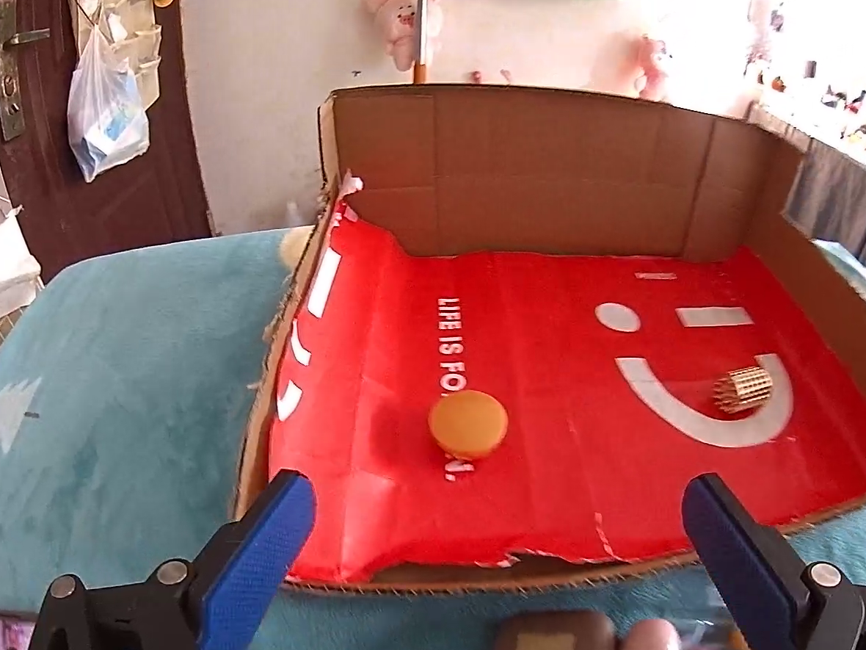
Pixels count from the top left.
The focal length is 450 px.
Q: How wide is the orange disc near <469, 421> where the fingers would close on it?
A: 3.8 cm.
Q: How far is the orange disc near <469, 421> from me, looking through this camera?
A: 22.1 cm.
Q: How much is the distance from the gold studded cylinder near <742, 391> to the orange disc near <469, 421>?
A: 16.2 cm.
